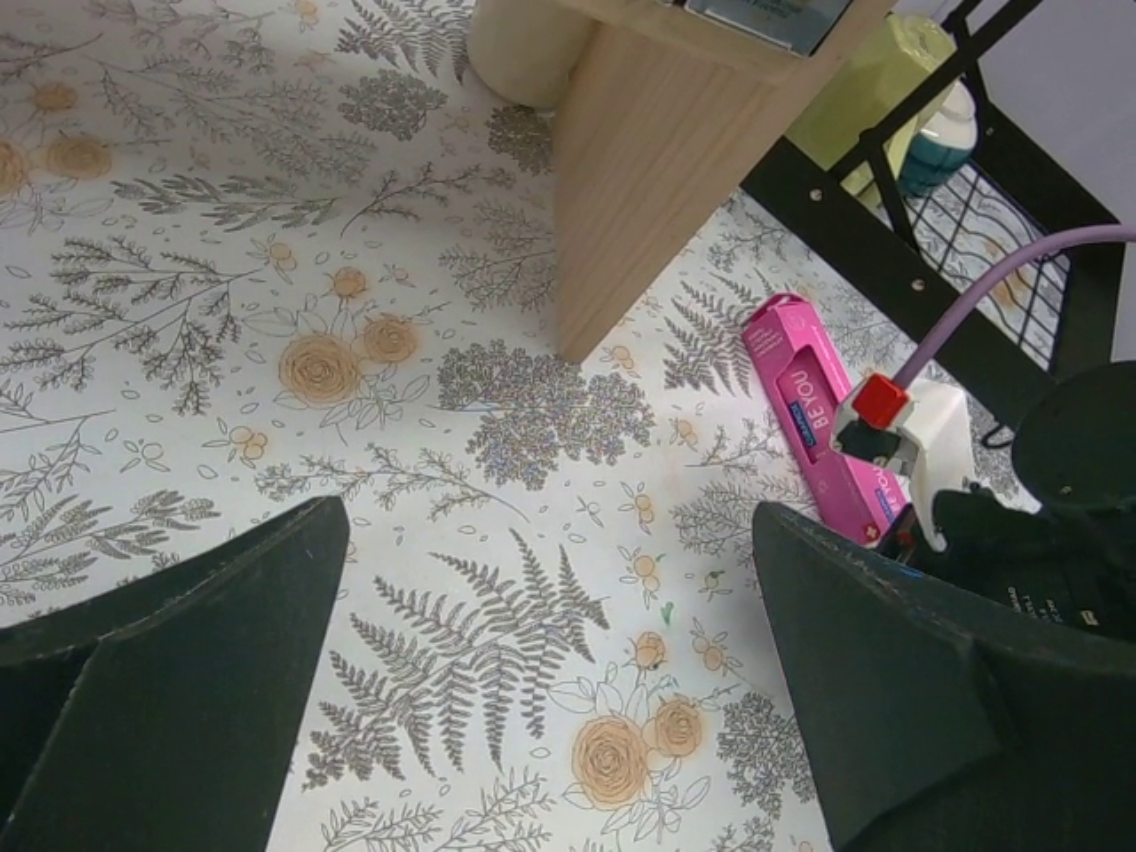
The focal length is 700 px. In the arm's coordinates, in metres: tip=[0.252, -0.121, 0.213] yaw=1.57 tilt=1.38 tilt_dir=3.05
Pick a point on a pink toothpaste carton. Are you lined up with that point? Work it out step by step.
Pink toothpaste carton: at (803, 373)
Spot straight below the gripper: (376, 660)
Error right in the image ≈ 0.244 m
Error up in the image ≈ 0.190 m
Image right, in the arm's axes = (cos(yaw), sin(yaw)) = (cos(1.57), sin(1.57)) = (0.001, 1.000)
Image up, in the arm's axes = (-sin(yaw), cos(yaw)) = (-1.000, 0.001)
Move = error right × image right + error up × image up = 0.244 × (0.001, 1.000) + 0.190 × (-1.000, 0.001) = (-0.190, 0.244) m
New position = tip + move = (0.252, -0.121) + (-0.190, 0.244) = (0.062, 0.123) m
Distance to move = √((-0.190)² + 0.244²) = 0.309 m
Lined up (within 0.02 m)? 0.309 ≥ 0.02, so no
